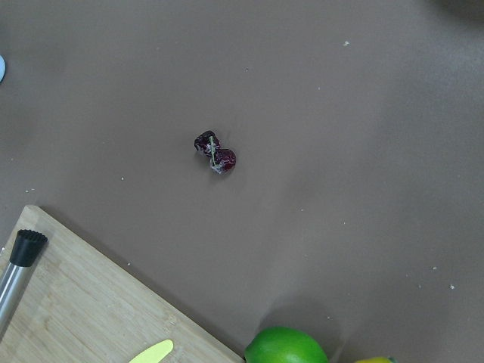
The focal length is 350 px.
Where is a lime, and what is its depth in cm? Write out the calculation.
Position in the image: (277, 344)
Endpoints: (249, 344), (318, 344)
Apparent span = 318 − 249 = 69 px
Real span ≈ 6.0 cm
Depth = focal length × real span ÷ apparent span = 350 × 6.0 ÷ 69 = 30.4 cm
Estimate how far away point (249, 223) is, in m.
0.361
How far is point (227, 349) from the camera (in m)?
0.336
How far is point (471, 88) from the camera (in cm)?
31.3
